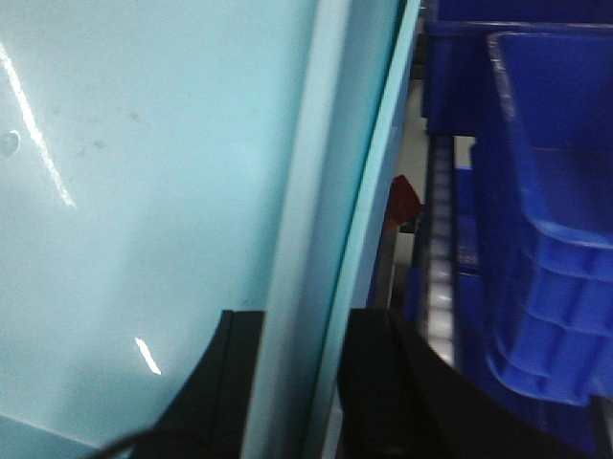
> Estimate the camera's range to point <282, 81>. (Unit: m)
0.189
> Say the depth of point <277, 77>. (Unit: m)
0.190
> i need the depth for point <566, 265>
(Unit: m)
0.303
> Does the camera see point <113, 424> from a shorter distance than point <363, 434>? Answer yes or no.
no
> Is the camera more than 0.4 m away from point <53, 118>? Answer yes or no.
no
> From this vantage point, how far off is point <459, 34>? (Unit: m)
0.616
